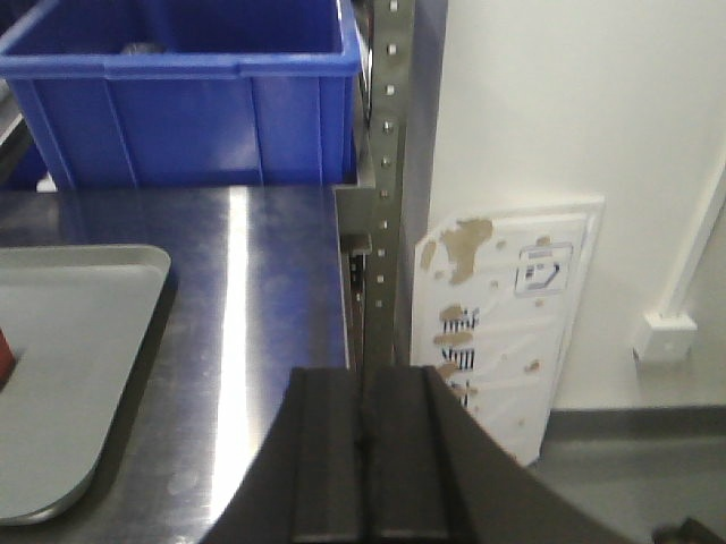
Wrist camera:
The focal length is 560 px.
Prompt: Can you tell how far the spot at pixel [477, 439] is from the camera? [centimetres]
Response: About 8.8 centimetres.

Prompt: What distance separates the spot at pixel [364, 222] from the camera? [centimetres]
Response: About 64.5 centimetres.

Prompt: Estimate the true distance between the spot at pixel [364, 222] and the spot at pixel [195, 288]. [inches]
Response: About 9.6 inches.

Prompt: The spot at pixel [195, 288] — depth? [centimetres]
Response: About 45.0 centimetres.

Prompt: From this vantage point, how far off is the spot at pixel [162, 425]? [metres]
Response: About 0.341 metres.

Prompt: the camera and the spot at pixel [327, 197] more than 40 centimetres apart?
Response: Yes.

